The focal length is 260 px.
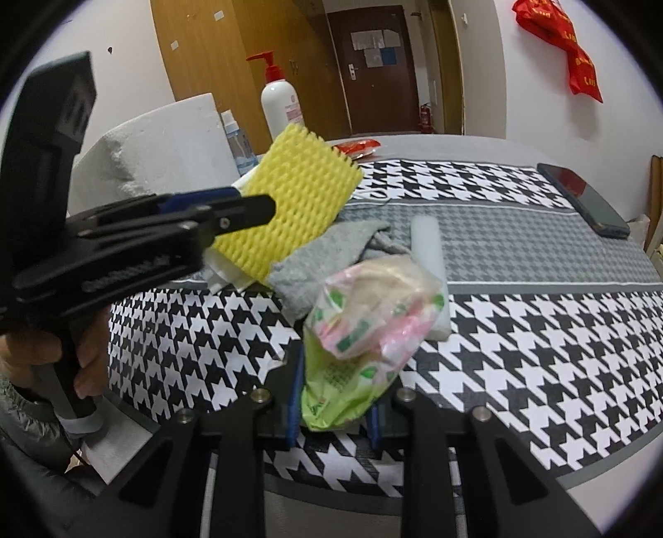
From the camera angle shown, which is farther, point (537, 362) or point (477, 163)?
point (477, 163)

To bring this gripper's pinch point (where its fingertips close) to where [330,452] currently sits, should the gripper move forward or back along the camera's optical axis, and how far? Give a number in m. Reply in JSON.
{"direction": "back", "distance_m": 0.033}

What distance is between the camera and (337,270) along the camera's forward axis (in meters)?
0.15

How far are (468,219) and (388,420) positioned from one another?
189 mm

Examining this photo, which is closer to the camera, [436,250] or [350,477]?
[350,477]

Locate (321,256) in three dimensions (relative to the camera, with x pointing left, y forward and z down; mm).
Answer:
(6, 156, -16)

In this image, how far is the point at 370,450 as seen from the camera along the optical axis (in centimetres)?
9.4

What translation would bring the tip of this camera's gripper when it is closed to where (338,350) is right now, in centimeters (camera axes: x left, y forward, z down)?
(-0.1, -5.7, -1.7)

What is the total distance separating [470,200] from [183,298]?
28.6cm

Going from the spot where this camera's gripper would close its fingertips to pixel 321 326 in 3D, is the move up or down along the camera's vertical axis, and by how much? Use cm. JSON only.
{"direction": "up", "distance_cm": 2.3}

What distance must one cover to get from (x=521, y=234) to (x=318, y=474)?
0.738 ft

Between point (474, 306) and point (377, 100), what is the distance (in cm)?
382.0

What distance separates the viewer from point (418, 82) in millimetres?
2540

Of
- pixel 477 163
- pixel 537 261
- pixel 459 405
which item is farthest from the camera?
pixel 477 163

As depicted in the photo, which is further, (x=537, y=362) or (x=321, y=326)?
(x=537, y=362)

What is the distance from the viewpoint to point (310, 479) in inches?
3.46

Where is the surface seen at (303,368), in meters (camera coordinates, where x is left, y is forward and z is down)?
(0.011, 0.095, 0.034)

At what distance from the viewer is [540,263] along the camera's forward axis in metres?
0.14

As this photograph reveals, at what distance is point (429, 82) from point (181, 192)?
11.869 feet

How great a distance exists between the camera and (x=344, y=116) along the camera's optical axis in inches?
118.01

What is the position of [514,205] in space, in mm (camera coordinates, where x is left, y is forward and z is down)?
(-185, 200, -77)

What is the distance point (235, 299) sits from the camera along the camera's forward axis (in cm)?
18.2

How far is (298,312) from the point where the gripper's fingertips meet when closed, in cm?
2.9

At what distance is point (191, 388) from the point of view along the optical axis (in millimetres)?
132

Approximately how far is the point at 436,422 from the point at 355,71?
3925mm

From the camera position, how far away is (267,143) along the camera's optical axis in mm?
1291

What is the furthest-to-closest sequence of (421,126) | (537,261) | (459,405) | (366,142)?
(421,126)
(366,142)
(537,261)
(459,405)
